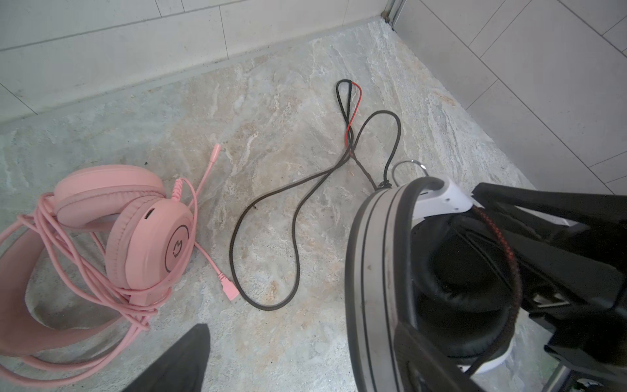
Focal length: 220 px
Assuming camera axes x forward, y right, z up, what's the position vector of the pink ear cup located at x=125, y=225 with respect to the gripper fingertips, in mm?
(114, -168, 36)
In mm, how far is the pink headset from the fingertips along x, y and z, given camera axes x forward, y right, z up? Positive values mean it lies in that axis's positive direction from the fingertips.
(127, -196, 61)
